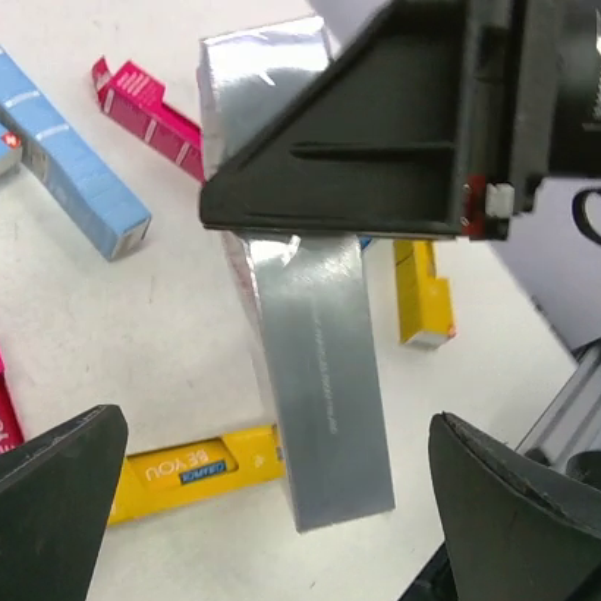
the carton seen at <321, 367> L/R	right
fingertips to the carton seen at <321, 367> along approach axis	0.042 m
